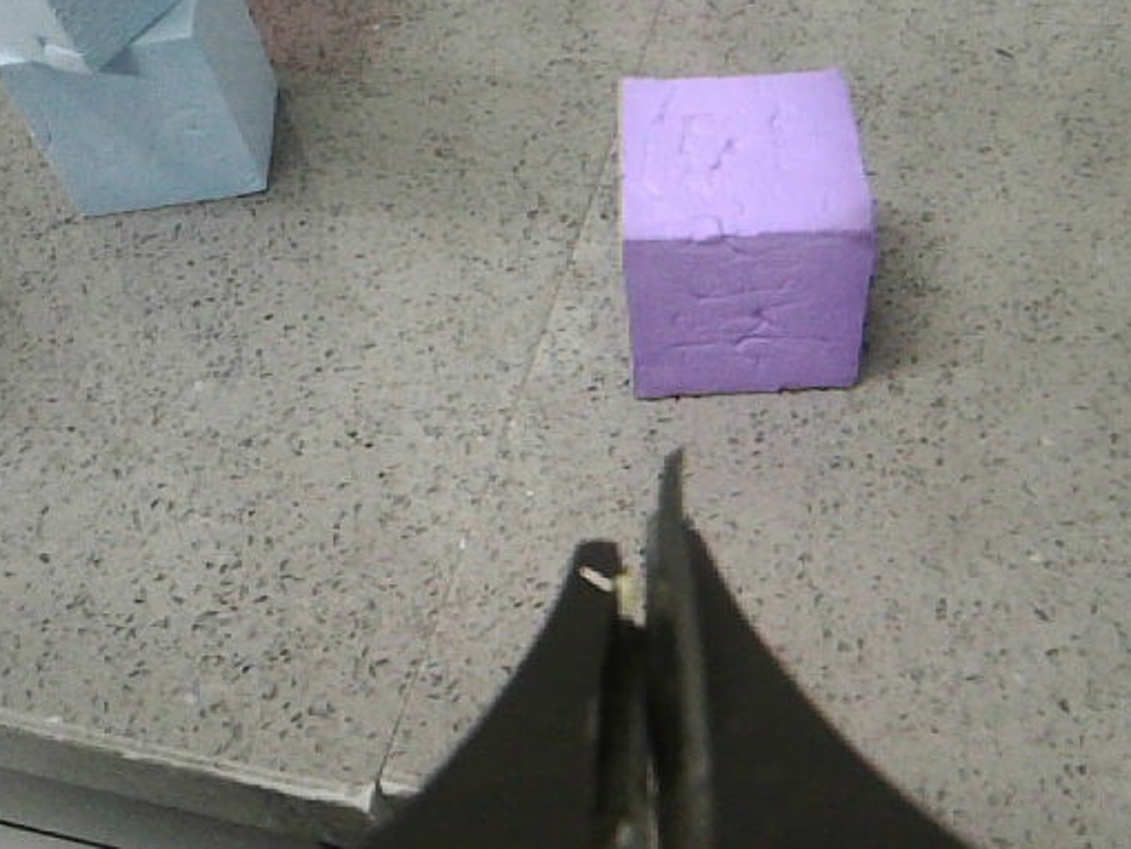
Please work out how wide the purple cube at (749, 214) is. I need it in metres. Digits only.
0.055
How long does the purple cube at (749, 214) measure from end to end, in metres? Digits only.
0.081
